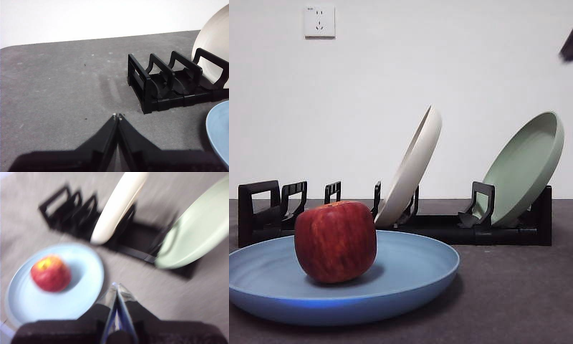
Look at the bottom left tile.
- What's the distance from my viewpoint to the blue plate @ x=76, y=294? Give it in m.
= 0.339
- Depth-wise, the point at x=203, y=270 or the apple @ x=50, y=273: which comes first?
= apple @ x=50, y=273
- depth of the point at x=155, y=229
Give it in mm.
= 426
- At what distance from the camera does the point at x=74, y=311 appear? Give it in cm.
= 31.7
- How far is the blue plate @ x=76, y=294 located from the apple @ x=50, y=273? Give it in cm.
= 7.4
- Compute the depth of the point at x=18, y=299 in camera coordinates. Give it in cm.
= 33.7
